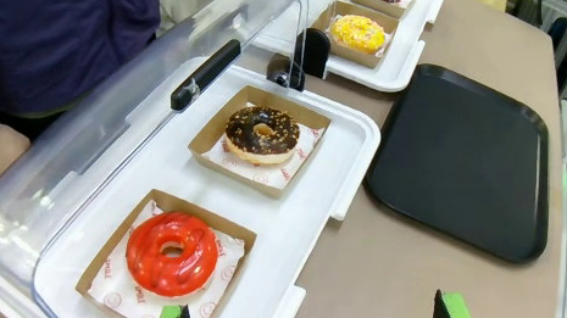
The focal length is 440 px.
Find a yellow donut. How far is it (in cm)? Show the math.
Position in the image: (356, 32)
Endpoints: (335, 23), (385, 42)
Span in pixels = √((385 − 335)² + (42 − 23)²) = 53 px
Physical span ≈ 9.3 cm
Distance from the camera = focal length × physical span ÷ span in pixels = 440 × 9.3 ÷ 53 = 77.2 cm
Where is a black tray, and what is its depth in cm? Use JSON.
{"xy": [459, 166], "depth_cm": 59.5}
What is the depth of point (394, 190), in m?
0.553
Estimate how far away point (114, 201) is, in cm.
49.5
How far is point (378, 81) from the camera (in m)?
0.659
